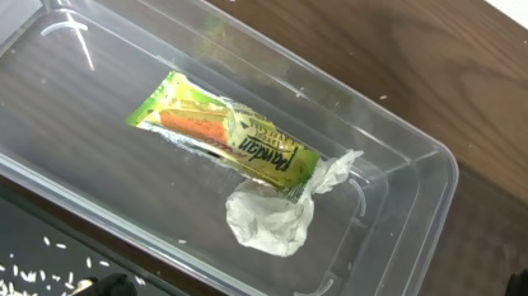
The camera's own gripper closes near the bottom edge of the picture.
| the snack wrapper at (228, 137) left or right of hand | Left. |
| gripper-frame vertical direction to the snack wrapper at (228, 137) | Down. |
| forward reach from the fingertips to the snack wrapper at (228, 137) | 198 millimeters. |
